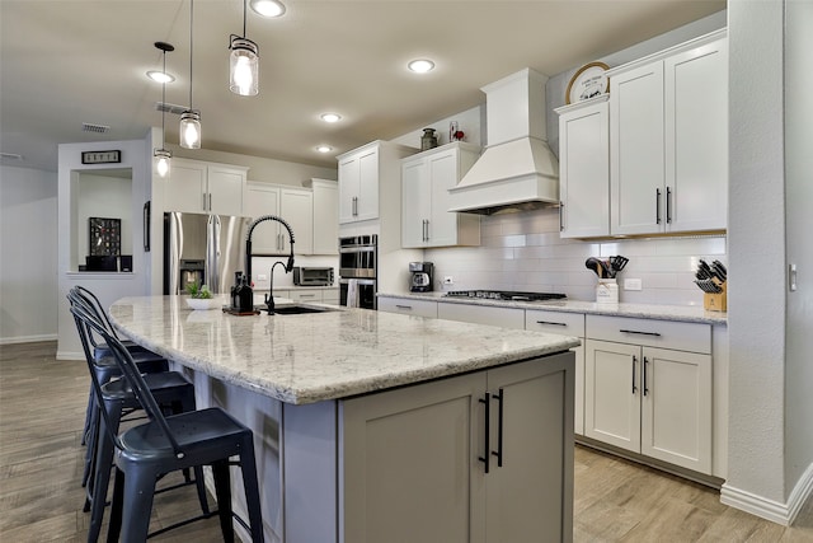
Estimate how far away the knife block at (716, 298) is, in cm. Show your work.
Edge pixels: (721, 283), (721, 313)
Actual size: about 16.2 cm
Size in pixels = 313 - 283 = 30 px
Focal length: about 460 px
Depth = focal length * actual size / size in pixels = 460 * 16.2 / 30 = 248.4 cm
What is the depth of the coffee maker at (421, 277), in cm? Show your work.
Edge pixels: (421, 261), (421, 292)
Actual size: about 31.5 cm
Size in pixels = 292 - 261 = 31 px
Depth = focal length * actual size / size in pixels = 460 * 31.5 / 31 = 467.4 cm
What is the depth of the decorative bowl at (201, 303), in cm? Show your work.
Edge pixels: (186, 303), (221, 304)
Actual size: about 20.2 cm
Size in pixels = sqrt((221 - 186)^2 + (304 - 303)^2) = 35 px
Depth = focal length * actual size / size in pixels = 460 * 20.2 / 35 = 265.5 cm
